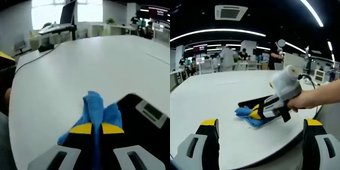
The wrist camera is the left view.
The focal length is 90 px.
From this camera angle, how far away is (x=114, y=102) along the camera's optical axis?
0.17 m

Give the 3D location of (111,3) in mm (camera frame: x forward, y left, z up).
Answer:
(4003, -1510, 5131)

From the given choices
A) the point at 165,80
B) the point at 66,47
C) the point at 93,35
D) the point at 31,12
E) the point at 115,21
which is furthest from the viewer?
the point at 115,21

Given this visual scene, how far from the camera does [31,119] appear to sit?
145 millimetres

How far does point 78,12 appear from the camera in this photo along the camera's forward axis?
3.82 m

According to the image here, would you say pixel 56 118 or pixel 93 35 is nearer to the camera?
pixel 56 118

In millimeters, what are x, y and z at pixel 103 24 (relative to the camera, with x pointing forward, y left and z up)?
(3615, -813, 2810)

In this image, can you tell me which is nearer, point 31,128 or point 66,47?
point 31,128

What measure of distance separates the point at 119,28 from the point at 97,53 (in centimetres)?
409.7

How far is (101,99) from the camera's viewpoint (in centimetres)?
12.3

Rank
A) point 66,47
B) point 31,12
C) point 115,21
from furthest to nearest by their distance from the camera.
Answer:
1. point 115,21
2. point 31,12
3. point 66,47

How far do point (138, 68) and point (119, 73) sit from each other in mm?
80

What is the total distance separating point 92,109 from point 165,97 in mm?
181

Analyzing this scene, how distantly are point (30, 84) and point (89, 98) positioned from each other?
0.628 feet

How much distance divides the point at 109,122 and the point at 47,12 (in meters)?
4.80

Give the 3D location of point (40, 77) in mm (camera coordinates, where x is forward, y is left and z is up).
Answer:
(254, 131, 22)

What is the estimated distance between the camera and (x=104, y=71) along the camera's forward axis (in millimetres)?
254

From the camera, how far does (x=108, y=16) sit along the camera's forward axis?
4457mm

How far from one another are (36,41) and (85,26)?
11.609 feet

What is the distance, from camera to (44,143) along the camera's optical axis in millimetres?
110

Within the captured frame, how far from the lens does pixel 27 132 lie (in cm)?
12.3

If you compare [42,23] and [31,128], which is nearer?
[31,128]

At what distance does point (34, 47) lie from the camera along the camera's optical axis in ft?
6.44
